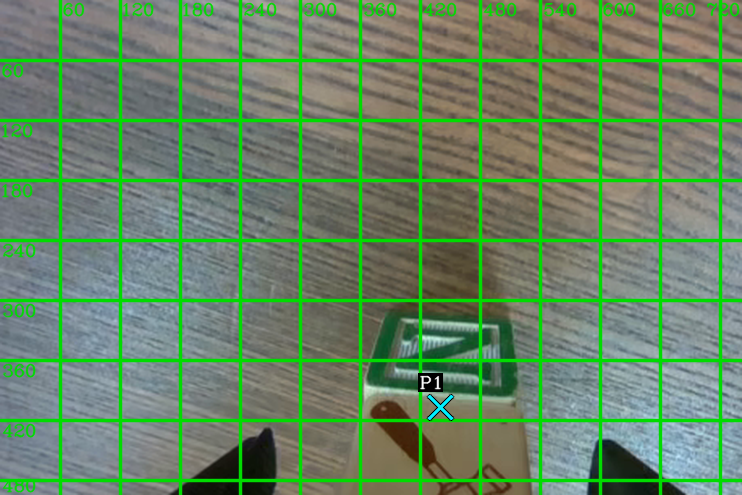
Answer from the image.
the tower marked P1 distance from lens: 3.6 inches
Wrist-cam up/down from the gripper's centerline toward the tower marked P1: up
